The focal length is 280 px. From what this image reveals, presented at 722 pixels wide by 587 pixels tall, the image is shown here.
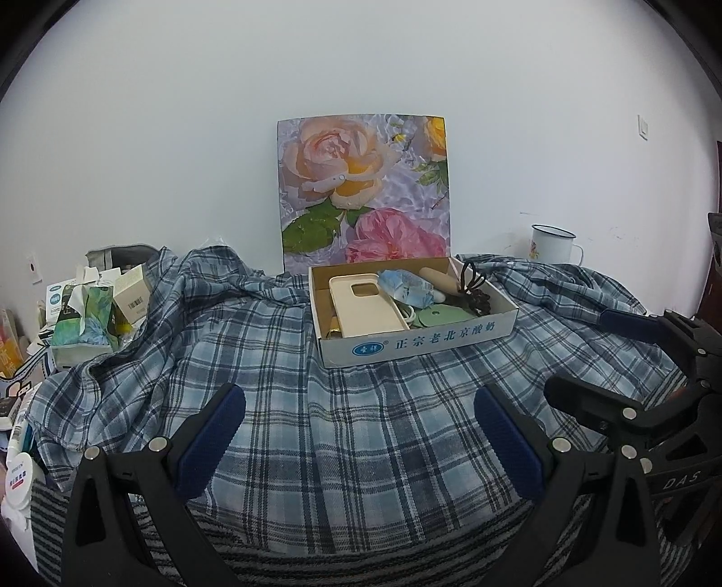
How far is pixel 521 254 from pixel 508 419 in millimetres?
638

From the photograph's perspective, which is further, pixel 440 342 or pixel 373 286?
pixel 373 286

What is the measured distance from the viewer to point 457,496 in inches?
5.80

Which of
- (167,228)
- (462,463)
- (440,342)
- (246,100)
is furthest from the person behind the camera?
(167,228)

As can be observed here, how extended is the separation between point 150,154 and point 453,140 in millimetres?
603

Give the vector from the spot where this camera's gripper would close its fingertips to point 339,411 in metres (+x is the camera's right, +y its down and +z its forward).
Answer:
(-0.018, 0.054, 0.089)

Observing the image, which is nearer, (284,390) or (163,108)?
(284,390)

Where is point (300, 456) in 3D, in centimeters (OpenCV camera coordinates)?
(-4.6, 11.5, 18.4)

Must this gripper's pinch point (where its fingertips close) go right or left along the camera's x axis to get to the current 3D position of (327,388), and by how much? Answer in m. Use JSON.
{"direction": "left", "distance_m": 0.032}

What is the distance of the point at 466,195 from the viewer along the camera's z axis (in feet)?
1.679

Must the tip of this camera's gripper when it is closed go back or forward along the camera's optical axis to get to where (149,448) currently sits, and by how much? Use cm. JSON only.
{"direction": "back", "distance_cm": 7.5}

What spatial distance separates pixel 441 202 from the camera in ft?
1.465

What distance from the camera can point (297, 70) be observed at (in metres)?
0.357

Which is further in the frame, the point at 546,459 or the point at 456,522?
the point at 456,522

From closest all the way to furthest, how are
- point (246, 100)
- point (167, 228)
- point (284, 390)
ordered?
1. point (284, 390)
2. point (246, 100)
3. point (167, 228)

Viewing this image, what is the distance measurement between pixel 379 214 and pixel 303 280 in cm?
16.8

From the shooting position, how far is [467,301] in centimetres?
35.2

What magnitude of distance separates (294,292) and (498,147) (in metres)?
0.508

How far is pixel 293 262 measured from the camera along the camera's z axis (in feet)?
1.517

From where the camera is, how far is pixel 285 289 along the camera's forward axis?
15.67 inches

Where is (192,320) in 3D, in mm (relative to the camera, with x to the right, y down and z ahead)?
(-230, 21, 326)

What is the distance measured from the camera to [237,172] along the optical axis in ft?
1.393

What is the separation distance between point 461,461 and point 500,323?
0.592 ft

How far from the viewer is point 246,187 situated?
0.440 meters

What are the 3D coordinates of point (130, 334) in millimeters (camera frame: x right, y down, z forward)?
(-326, 41, 287)

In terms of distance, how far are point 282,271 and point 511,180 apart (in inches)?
20.83

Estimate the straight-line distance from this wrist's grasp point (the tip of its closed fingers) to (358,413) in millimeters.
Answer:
106
